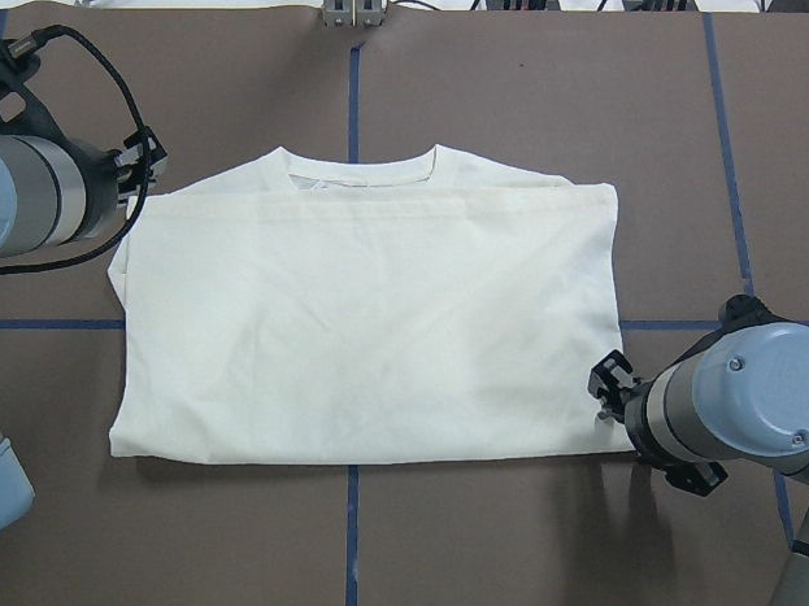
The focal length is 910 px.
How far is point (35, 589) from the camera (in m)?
0.80
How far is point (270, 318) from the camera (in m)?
0.89
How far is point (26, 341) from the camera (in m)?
0.89
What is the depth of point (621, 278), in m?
0.93
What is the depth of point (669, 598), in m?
0.81
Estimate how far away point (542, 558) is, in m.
0.82
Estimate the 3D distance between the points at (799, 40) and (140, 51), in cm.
74.6
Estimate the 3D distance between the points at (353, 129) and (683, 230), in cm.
36.6
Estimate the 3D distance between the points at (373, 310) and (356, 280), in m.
0.04
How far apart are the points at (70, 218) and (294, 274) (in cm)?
32.7
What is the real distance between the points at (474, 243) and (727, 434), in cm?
45.0
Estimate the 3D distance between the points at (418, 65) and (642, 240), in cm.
32.3
